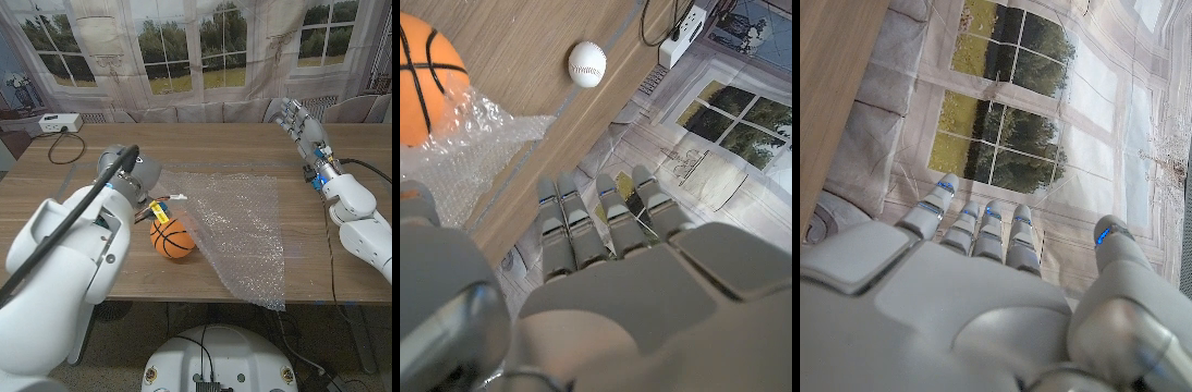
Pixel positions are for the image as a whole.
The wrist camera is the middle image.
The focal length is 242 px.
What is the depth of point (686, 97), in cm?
69.3
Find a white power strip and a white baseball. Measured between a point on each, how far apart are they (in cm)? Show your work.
White power strip: pixel (682, 32), depth ≈ 68.1 cm
White baseball: pixel (588, 63), depth ≈ 45.0 cm
Difference in the image plane ≈ 35.0 cm
Depth difference = 68.1 - 45.0 = 23.1 cm
Straight-line distance = √(difference in the image plane² + depth difference²) = √(35.0² + 23.1²) = 41.9 cm
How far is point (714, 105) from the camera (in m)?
0.656
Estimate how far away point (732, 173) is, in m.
0.590
